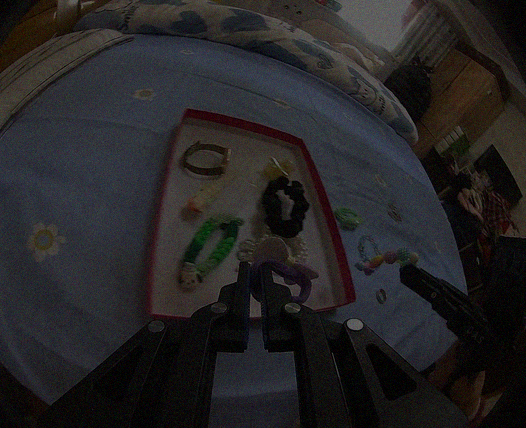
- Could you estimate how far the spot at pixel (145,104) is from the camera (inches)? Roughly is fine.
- Around 11 inches.
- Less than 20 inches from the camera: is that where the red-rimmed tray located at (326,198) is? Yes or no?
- Yes.
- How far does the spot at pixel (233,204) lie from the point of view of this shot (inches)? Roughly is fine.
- Around 9 inches.
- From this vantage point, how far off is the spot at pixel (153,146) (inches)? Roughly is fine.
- Around 9 inches.
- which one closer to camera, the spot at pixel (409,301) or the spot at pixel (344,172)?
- The spot at pixel (409,301).
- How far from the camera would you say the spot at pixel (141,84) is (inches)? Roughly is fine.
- Around 12 inches.
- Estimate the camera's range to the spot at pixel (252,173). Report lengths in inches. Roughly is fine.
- Around 11 inches.
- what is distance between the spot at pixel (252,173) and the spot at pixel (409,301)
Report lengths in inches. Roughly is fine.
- Around 15 inches.
